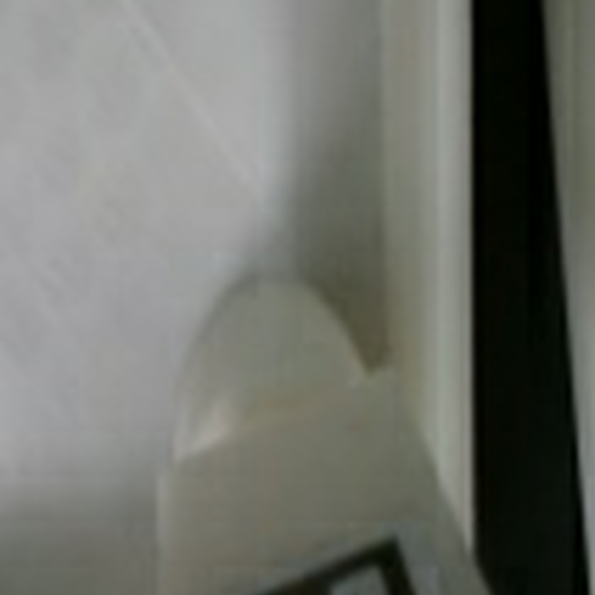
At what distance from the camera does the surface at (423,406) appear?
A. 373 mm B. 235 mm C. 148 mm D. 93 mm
C

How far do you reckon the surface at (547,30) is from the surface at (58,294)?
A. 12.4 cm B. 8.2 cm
B

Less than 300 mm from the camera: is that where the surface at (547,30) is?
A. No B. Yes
B

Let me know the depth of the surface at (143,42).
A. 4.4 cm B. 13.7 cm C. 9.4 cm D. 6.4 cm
B

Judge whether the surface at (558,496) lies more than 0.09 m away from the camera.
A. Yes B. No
A

